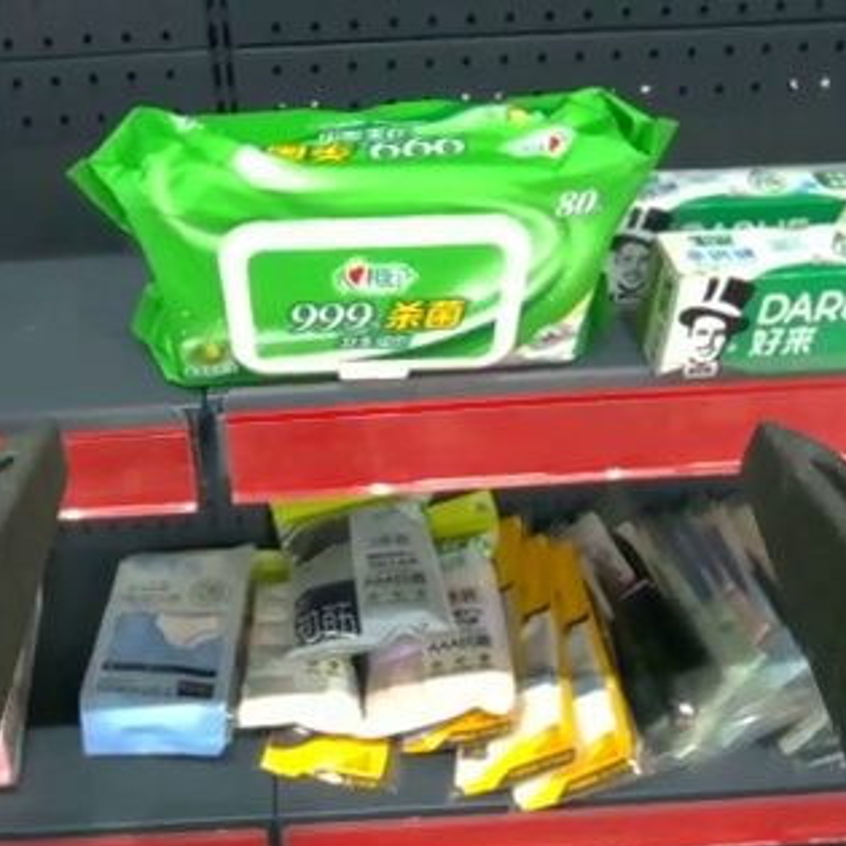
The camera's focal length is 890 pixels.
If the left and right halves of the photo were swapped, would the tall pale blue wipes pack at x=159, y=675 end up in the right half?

yes

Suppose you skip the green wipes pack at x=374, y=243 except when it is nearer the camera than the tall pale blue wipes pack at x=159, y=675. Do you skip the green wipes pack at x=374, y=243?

no

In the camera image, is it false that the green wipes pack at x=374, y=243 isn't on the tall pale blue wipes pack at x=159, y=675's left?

no

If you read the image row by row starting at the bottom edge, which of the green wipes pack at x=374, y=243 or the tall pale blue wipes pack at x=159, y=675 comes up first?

the tall pale blue wipes pack

